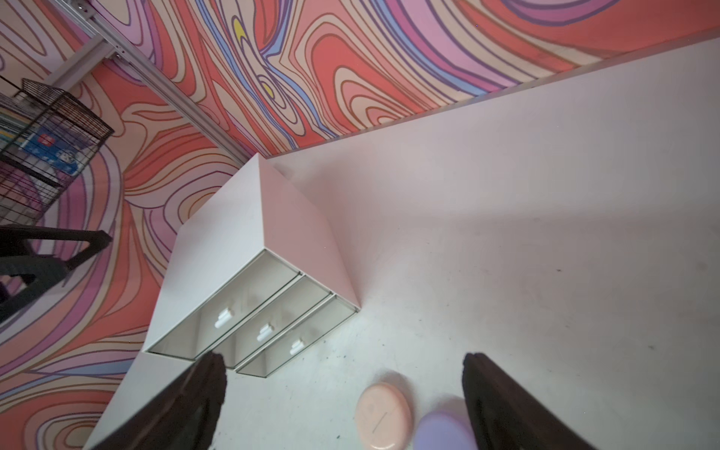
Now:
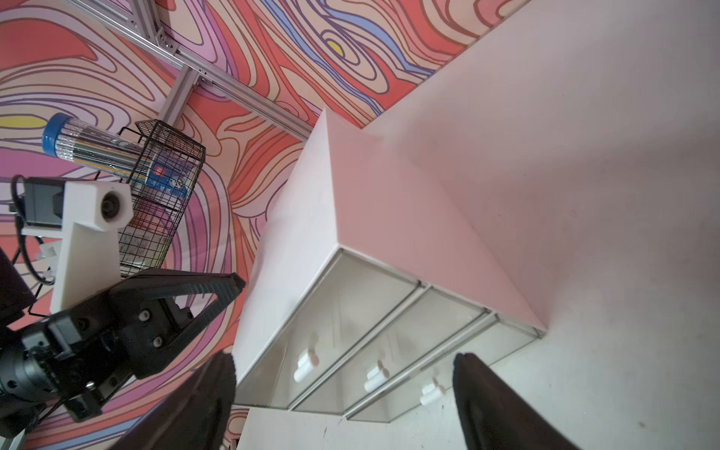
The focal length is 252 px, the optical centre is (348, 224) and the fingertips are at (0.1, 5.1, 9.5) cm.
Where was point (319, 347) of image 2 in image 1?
[234, 307]
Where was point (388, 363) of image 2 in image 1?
[274, 323]
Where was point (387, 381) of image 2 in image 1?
[272, 338]
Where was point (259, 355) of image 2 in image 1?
[192, 311]
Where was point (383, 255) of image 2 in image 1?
[288, 256]
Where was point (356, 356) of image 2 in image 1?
[256, 318]
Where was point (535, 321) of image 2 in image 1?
[355, 302]
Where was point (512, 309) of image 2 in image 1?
[345, 293]
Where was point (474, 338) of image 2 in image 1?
[323, 309]
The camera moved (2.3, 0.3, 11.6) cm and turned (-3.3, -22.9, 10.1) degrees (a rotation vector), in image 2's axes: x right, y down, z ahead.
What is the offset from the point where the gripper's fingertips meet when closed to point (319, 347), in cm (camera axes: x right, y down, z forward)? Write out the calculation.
Same point in image 1: (234, 307)
Lens distortion: small
With the camera's turn undone = (234, 307) rotated by (3.3, 22.9, -10.1) degrees = (355, 294)
Parallax in y = 294 - 347 = -53 px
Pixels from centre = 294 - 224 = 70 px
Depth = (focal length * move down - pixels from centre * move ahead) / parallax = (252 * 0.3 - 70 * 11.6) / (-53) = (75.6 - 812) / (-53) = -736.4 / (-53) = 13.9 cm
Right of the camera: about -1.6 cm
Down from the camera: about 6.3 cm
Offset = (right, down, depth) - fingertips = (-1.6, 6.3, 13.9) - (0.1, 5.1, 9.5) = (-1.7, 1.2, 4.4) cm
Between the fingers? no
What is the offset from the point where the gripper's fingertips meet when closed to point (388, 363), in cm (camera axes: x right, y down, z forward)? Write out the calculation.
Same point in image 1: (274, 323)
Lens distortion: small
With the camera's turn undone = (274, 323) rotated by (3.3, 22.9, -10.1) degrees = (393, 307)
Parallax in y = 307 - 363 = -56 px
Pixels from centre = 307 - 224 = 83 px
Depth = (focal length * move down - pixels from centre * move ahead) / parallax = (252 * 0.3 - 83 * 11.6) / (-56) = (75.6 - 962.8) / (-56) = -887.2 / (-56) = 15.8 cm
Right of the camera: about 2.5 cm
Down from the camera: about 8.1 cm
Offset = (right, down, depth) - fingertips = (2.5, 8.1, 15.8) - (0.1, 5.1, 9.5) = (2.4, 3.0, 6.3) cm
Between the fingers? no
